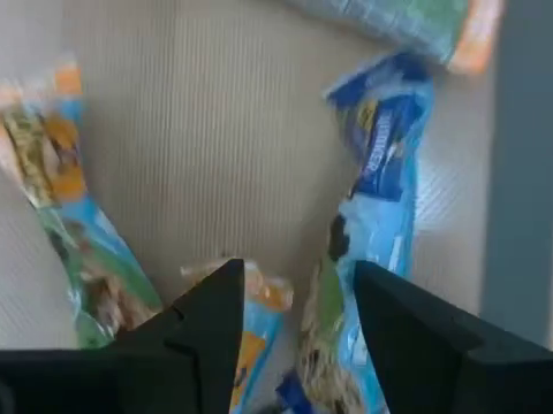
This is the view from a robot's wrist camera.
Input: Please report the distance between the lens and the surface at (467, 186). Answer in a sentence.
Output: From the lens, the surface at (467, 186) is about 0.138 m away.
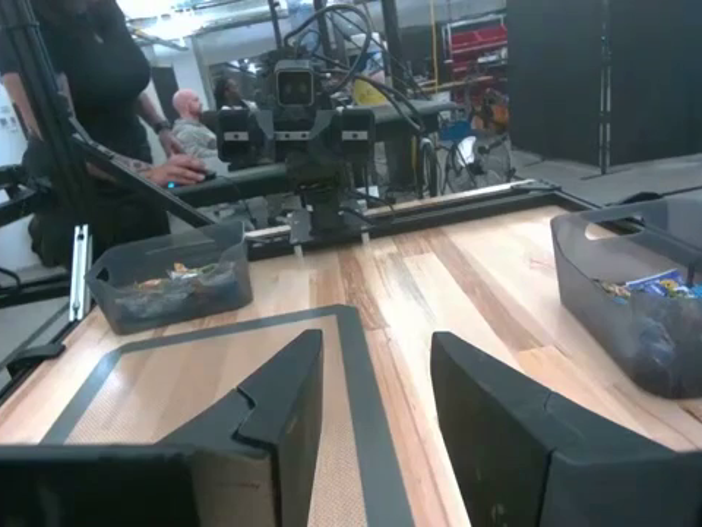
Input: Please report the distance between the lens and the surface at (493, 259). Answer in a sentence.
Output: From the lens, the surface at (493, 259) is about 0.612 m away.
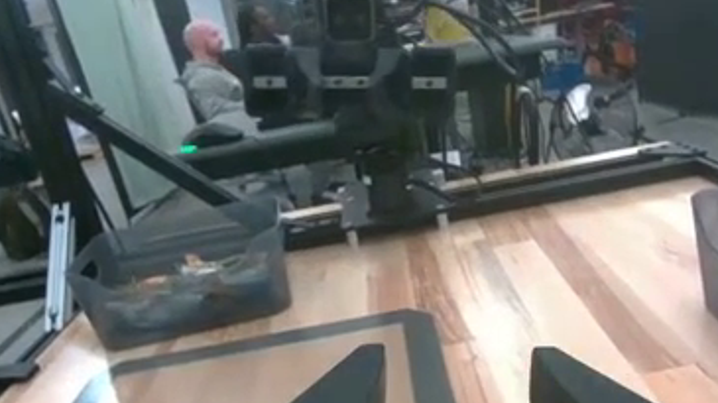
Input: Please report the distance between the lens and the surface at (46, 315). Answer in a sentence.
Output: From the lens, the surface at (46, 315) is about 0.710 m away.
